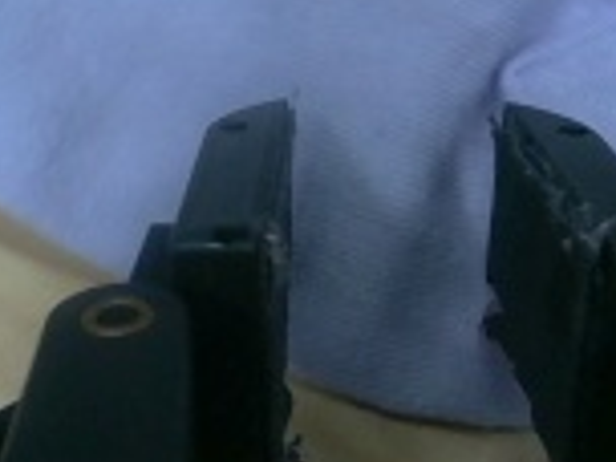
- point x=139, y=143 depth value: 107 millimetres
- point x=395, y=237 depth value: 97 millimetres
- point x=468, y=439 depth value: 111 millimetres
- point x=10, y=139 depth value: 116 millimetres
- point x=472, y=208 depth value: 98 millimetres
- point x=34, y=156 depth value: 116 millimetres
